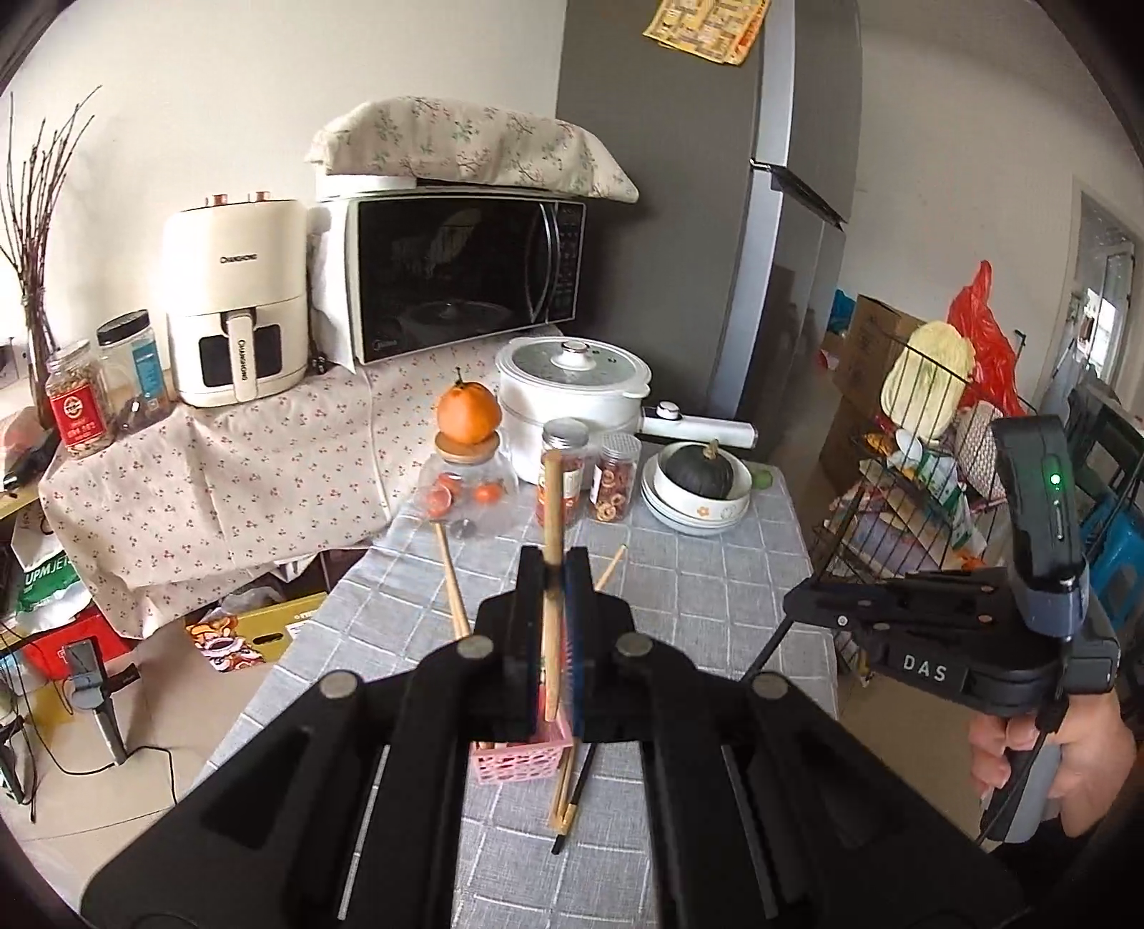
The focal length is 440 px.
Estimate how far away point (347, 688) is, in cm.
6.4
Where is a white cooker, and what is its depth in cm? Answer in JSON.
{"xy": [550, 375], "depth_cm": 61.0}
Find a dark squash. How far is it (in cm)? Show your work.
Pixel: (697, 469)
Edge pixels: (683, 447), (719, 500)
Apparent size = √((719 - 683)² + (500 - 447)²) = 64 px
Physical size ≈ 9.0 cm
Depth = focal length · physical size / apparent size = 440 · 9.0 / 64 = 61.9 cm
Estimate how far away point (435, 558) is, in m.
0.528
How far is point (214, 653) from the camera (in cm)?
50.0
